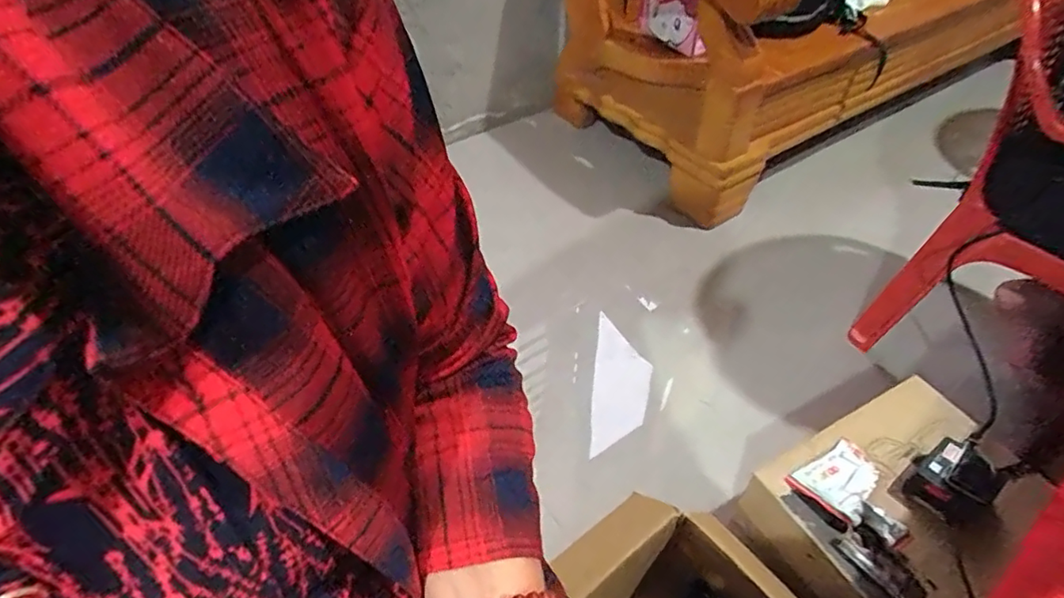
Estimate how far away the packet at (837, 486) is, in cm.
69.7
